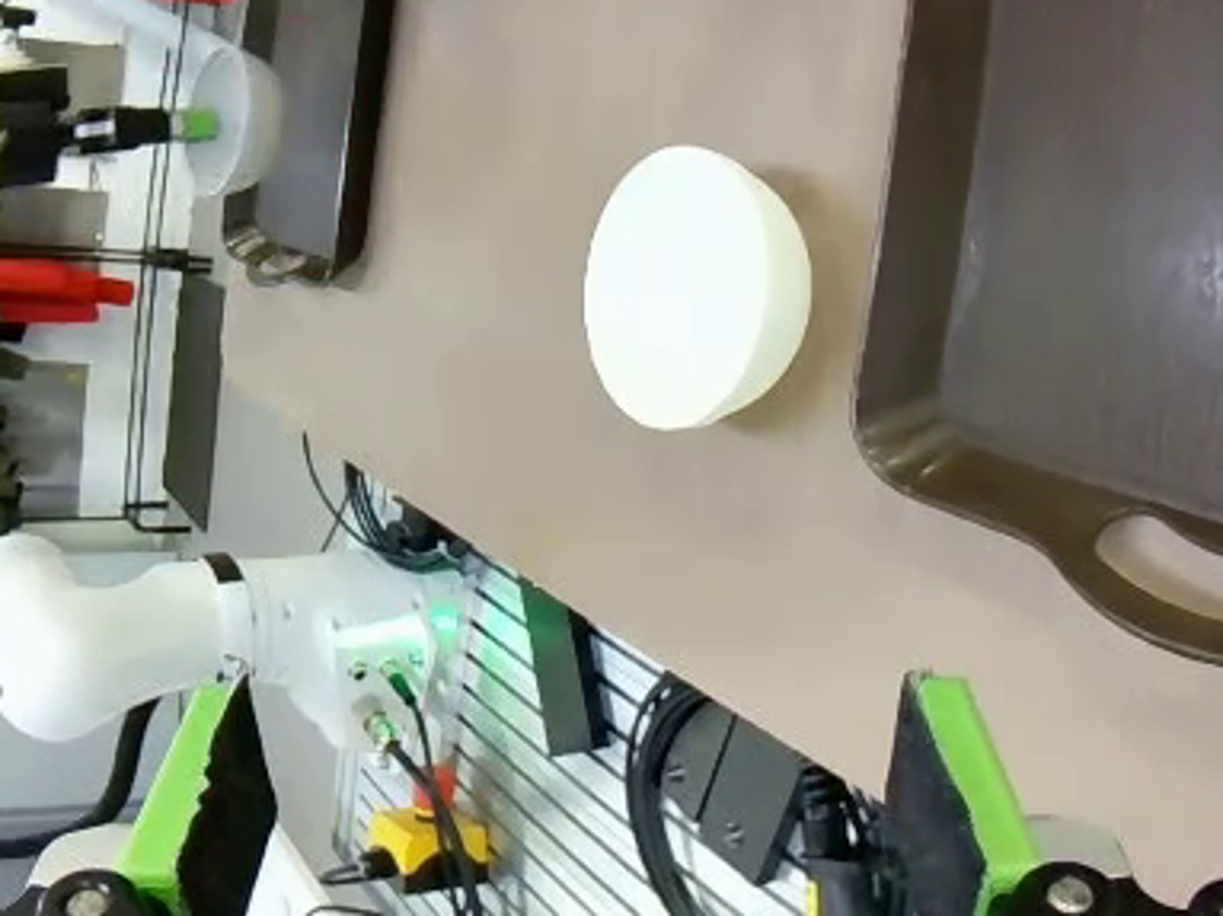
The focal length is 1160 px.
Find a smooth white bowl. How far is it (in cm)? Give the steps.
Pixel: (700, 253)
Edges: (697, 148), (697, 426)
Apparent span = 426 - 148 = 278 px
Actual span ~ 10.6 cm
Distance = focal length * actual span / apparent span = 1160 * 10.6 / 278 = 44.2 cm
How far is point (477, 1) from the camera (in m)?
0.687
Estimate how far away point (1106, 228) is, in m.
0.337
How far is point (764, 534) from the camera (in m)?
0.473
